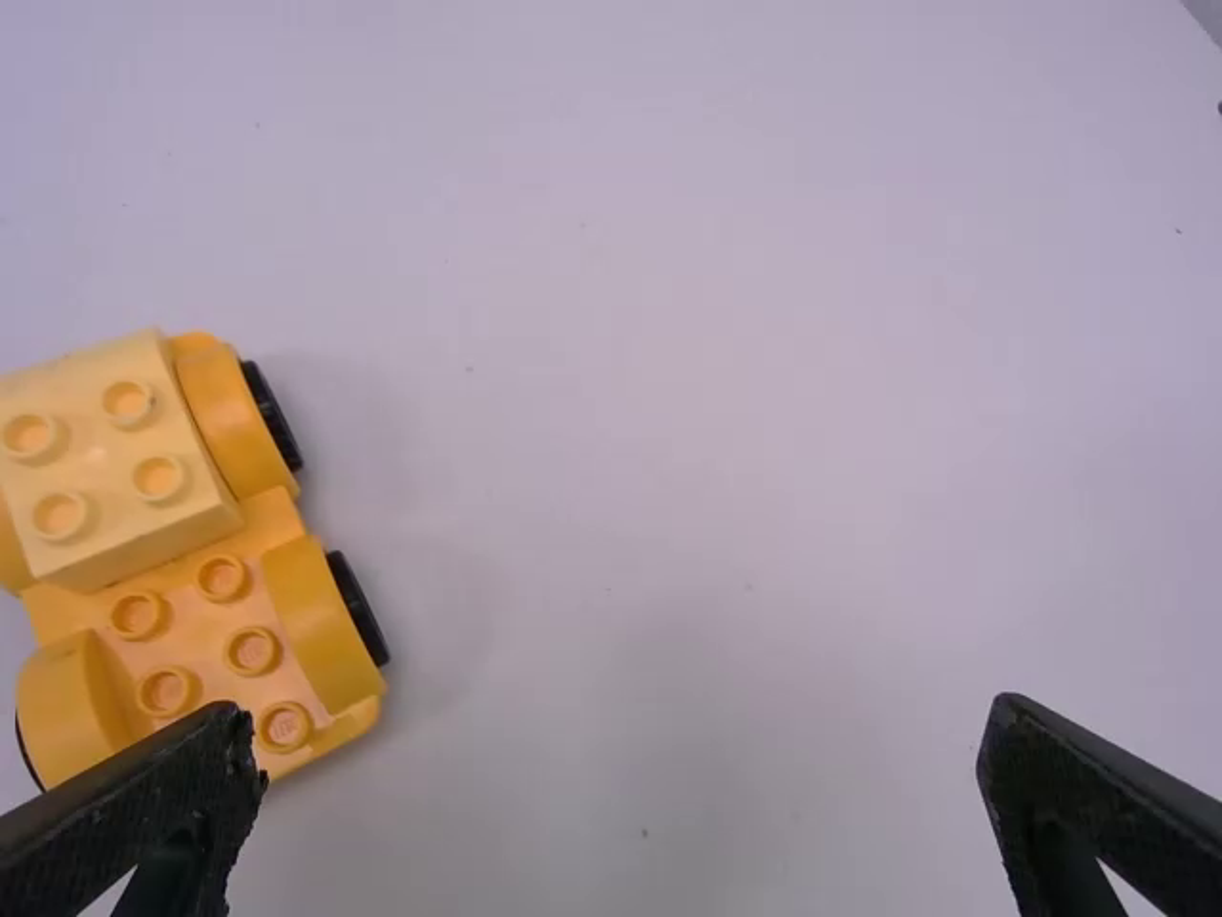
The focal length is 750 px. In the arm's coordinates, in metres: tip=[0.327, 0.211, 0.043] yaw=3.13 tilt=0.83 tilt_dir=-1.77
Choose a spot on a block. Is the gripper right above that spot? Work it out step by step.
Block: at (111, 486)
Spot straight below the gripper: (545, 745)
Offset right in the picture ~ -0.085 m
Offset up in the picture ~ 0.043 m
Picture right, in the arm's axes = (cos(yaw), sin(yaw)) = (cos(3.13), sin(3.13)) = (-1.000, 0.012)
Picture up, in the arm's axes = (-sin(yaw), cos(yaw)) = (-0.012, -1.000)
Move = offset right * picture right + offset up * picture up = -0.085 * (-1.000, 0.012) + 0.043 * (-0.012, -1.000) = (0.084, -0.044) m
Target = tip + move = (0.327, 0.211) + (0.084, -0.044) = (0.411, 0.167) m
Length of the move = sqrt(0.084**2 + (-0.044)**2) = 0.095 m
Lined up (within 0.02 m)? 0.095 >= 0.02, so no
